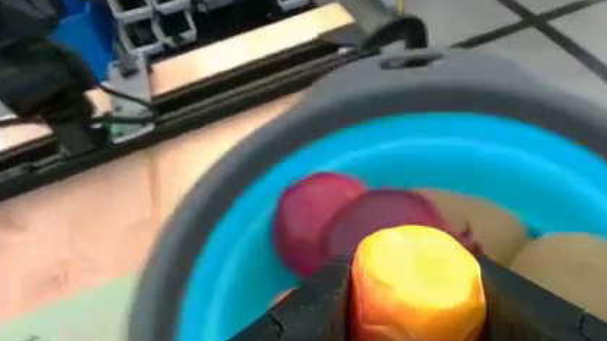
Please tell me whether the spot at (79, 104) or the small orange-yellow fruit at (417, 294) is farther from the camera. the spot at (79, 104)
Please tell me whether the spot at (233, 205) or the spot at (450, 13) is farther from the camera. the spot at (450, 13)
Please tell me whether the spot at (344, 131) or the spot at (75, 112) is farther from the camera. the spot at (75, 112)
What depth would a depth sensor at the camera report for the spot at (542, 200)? about 18.3 cm
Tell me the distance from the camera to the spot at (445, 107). about 20.6 cm
